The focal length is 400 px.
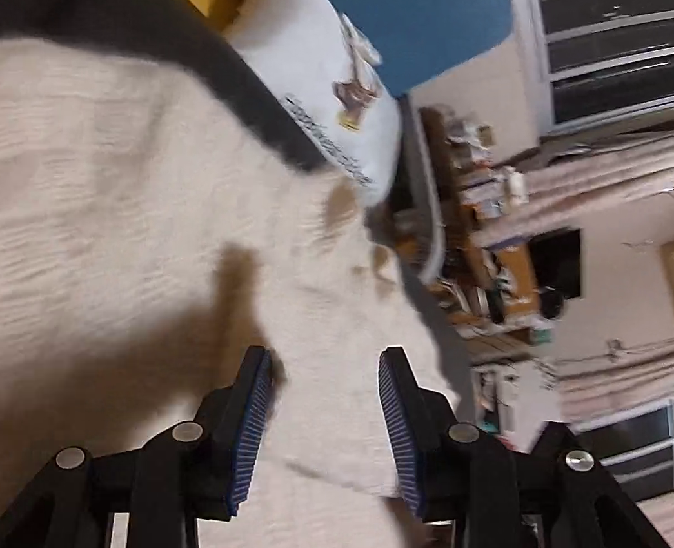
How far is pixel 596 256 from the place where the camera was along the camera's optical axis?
8.264 ft

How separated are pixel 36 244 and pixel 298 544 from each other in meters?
0.15

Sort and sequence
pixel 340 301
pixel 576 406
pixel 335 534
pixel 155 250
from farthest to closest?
pixel 576 406
pixel 340 301
pixel 335 534
pixel 155 250

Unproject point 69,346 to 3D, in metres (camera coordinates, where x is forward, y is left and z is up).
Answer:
(0.081, 0.066, -0.019)

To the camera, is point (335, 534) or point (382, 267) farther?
point (382, 267)

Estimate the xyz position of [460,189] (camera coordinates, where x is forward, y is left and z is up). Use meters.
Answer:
(1.214, -0.397, 0.267)

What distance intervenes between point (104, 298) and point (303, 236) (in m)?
0.12

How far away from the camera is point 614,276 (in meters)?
2.56

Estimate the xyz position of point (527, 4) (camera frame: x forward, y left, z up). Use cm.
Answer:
(96.2, -63.5, 86.1)

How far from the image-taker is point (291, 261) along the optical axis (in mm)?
180

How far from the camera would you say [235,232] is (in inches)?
5.66

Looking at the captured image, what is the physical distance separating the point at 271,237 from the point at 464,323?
208.3 centimetres

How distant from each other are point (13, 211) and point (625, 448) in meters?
3.51

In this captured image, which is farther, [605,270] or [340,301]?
[605,270]

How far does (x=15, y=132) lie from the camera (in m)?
0.07

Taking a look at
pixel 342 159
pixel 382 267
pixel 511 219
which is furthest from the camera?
pixel 511 219

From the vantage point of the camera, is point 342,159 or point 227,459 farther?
point 342,159

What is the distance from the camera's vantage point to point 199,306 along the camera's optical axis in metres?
0.12

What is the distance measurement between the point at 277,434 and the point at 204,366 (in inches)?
1.79

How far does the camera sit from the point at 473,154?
1277mm

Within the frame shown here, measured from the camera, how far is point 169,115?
0.375ft

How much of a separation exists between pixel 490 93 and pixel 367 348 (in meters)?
1.33

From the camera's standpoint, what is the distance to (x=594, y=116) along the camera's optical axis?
142.9cm
